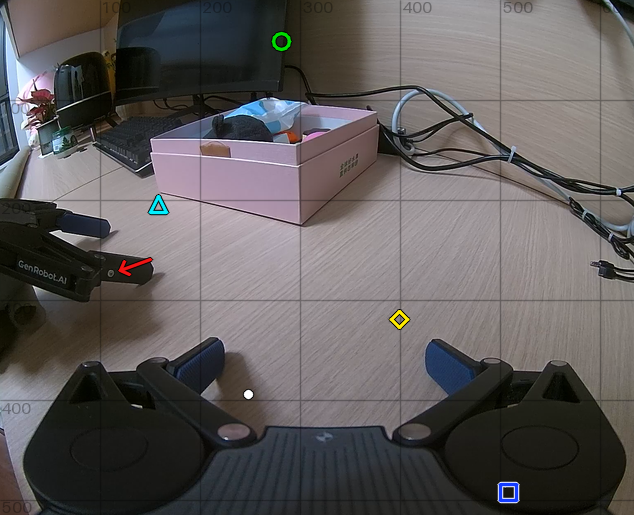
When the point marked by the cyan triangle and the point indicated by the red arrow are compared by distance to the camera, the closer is the point indicated by the red arrow.
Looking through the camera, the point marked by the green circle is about 0.340 m away.
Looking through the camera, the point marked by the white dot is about 0.132 m away.
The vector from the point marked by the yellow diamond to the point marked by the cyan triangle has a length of 0.272 m.
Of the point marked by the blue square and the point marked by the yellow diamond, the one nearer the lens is the point marked by the blue square.
